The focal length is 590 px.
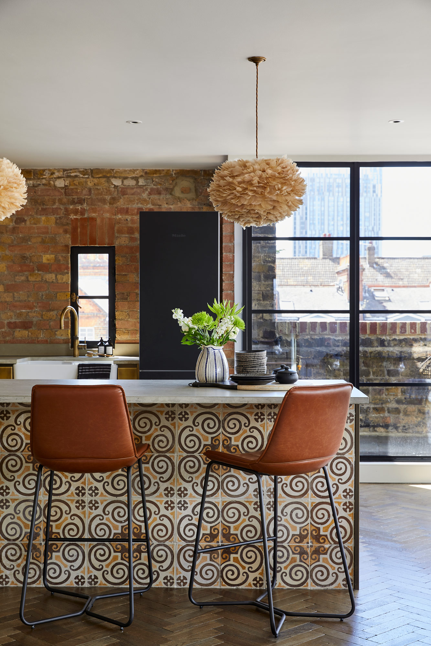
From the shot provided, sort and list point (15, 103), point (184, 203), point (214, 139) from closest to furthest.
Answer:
point (15, 103)
point (214, 139)
point (184, 203)

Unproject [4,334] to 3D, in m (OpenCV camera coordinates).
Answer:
(-2.02, 0.11, 5.64)

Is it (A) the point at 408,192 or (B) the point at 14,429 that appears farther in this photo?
(A) the point at 408,192

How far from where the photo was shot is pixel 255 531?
2.98 meters

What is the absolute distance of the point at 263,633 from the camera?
8.32 ft

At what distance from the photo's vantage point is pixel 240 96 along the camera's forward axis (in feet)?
11.9

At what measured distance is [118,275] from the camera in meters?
5.65

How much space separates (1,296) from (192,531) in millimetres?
3532

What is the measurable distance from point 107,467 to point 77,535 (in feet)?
2.35

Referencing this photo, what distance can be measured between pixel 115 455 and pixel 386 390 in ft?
10.7

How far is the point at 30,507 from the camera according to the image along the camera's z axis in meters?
3.00

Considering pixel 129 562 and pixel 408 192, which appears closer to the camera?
pixel 129 562

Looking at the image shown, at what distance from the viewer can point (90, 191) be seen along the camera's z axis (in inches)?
220

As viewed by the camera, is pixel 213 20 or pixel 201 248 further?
pixel 201 248

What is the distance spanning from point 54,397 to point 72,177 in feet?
11.9

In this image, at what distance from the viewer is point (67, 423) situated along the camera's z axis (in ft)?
7.97

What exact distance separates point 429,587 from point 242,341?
2617 millimetres

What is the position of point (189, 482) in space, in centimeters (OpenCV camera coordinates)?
(-13, 81, 299)

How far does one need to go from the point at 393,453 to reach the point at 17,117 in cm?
403

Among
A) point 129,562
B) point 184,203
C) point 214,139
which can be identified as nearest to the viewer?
point 129,562

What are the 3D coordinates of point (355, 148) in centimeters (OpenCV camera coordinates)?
(117, -145, 488)

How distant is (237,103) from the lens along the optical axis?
12.3 ft

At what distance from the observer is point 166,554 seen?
9.81 ft
